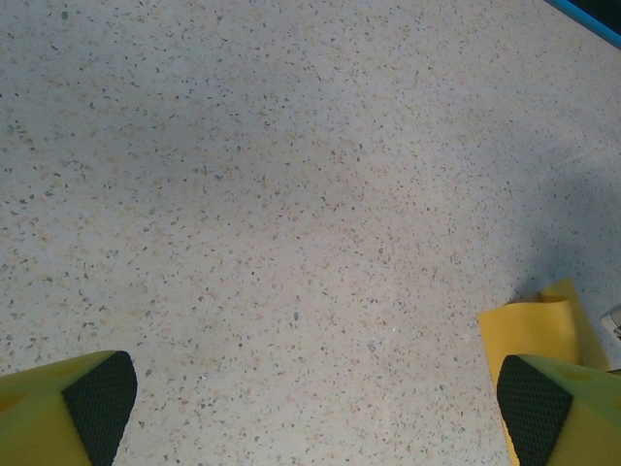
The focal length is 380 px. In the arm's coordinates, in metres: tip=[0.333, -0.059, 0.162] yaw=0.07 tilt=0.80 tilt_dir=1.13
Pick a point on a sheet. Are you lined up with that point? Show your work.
Sheet: pixel (534, 325)
Spot straight below the gripper: (203, 335)
Error right in the image: about 0.270 m
Error up in the image: about 0.003 m
Image right, in the arm's axes = (cos(yaw), sin(yaw)) = (cos(0.07), sin(0.07)) = (0.998, 0.070)
Image up, in the arm's axes = (-sin(yaw), cos(yaw)) = (-0.070, 0.998)
Move = error right * image right + error up * image up = 0.270 * (0.998, 0.070) + 0.003 * (-0.070, 0.998) = (0.269, 0.022) m
New position = tip + move = (0.333, -0.059) + (0.269, 0.022) = (0.602, -0.037) m
Length of the move = sqrt(0.269^2 + 0.022^2) = 0.270 m
Lined up (within 0.02 m)? 0.270 >= 0.02, so no
